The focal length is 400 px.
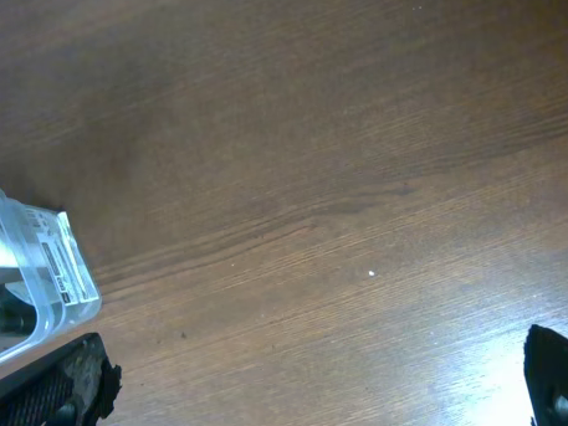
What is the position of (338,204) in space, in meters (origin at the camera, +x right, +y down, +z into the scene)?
(0.053, -0.008, 0.391)

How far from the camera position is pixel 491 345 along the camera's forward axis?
0.37m

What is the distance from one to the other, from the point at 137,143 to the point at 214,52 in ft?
0.40

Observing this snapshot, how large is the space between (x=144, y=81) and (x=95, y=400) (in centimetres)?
39.3

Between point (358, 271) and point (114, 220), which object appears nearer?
point (358, 271)

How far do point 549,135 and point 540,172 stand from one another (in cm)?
3.8

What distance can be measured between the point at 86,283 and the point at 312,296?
0.706 ft

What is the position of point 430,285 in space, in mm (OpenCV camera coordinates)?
(139, 68, 376)

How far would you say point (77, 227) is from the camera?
0.41m

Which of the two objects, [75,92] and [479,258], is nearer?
[479,258]

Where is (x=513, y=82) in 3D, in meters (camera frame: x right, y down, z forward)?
(0.229, -0.130, 0.388)

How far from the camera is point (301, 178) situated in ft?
1.30

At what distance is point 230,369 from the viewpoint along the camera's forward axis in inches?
15.16

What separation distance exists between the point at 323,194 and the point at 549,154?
22.3 cm

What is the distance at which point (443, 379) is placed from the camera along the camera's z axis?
367 millimetres

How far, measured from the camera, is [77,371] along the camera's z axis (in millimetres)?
80

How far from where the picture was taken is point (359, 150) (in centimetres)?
39.5

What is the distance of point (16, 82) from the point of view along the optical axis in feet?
1.43

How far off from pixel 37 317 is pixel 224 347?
0.16 metres

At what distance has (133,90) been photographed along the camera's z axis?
422mm

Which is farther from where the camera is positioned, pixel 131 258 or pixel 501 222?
pixel 131 258
